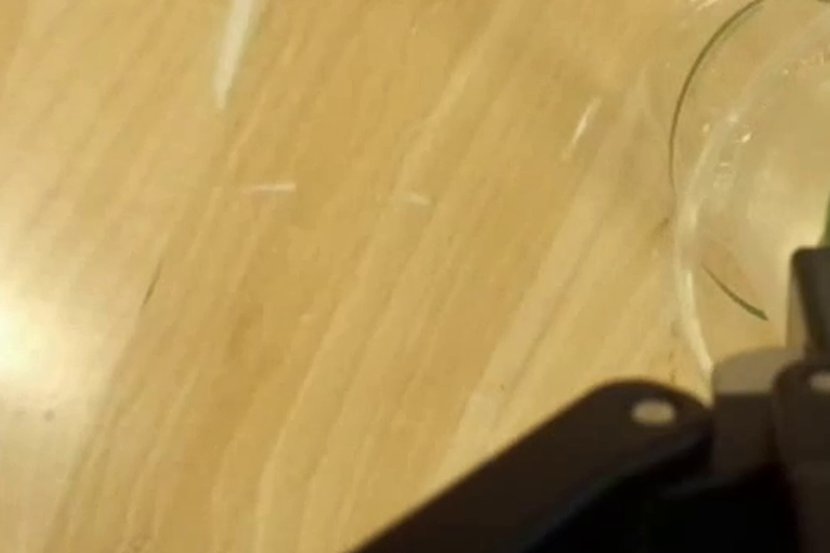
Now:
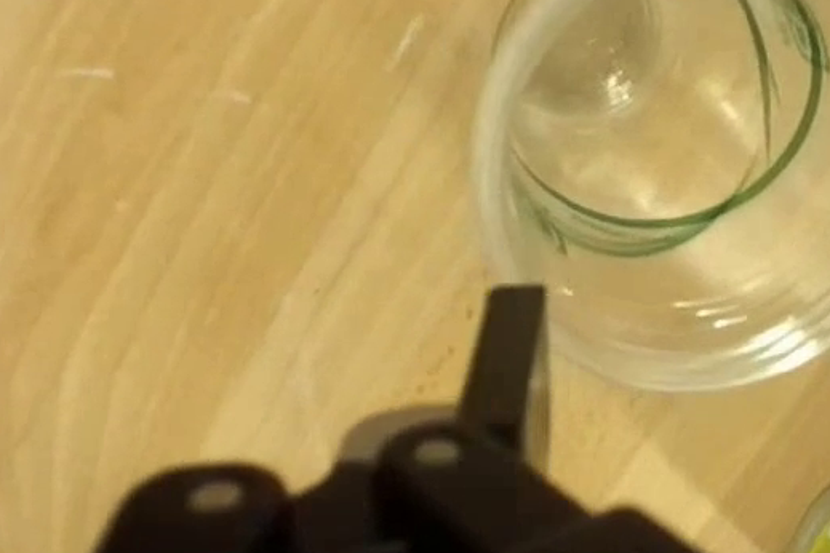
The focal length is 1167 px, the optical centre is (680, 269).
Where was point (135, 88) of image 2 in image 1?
[316, 199]
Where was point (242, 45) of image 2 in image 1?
[420, 146]
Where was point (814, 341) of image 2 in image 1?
out of view
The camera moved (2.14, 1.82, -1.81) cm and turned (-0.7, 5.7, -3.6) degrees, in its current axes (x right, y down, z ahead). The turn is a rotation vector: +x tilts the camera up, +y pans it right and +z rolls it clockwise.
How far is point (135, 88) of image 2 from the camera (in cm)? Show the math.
Match in image 1: (316, 199)
Lens distortion: small
With the camera's turn undone = (316, 199) rotated by (0.7, -5.7, 3.6) degrees = (190, 154)
Parallax in y = 154 − 88 = 66 px
Pixels from centre = 154 − 269 = -115 px
Depth = (focal length × move down − pixels from centre × move ahead) ÷ parallax = (1167 × 1.82 − (-115) × (-1.81)) ÷ 66 = (2123.94 − 208.15) ÷ 66 = 1915.79 ÷ 66 = 29.0 cm
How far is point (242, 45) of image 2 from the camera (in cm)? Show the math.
Match in image 1: (420, 146)
Lens distortion: small
With the camera's turn undone = (420, 146) rotated by (0.7, -5.7, 3.6) degrees = (304, 108)
Parallax in y = 108 − 45 = 63 px
Pixels from centre = 108 − 269 = -161 px
Depth = (focal length × move down − pixels from centre × move ahead) ÷ parallax = (1167 × 1.82 − (-161) × (-1.81)) ÷ 63 = (2123.94 − 291.41) ÷ 63 = 1832.53 ÷ 63 = 29.1 cm
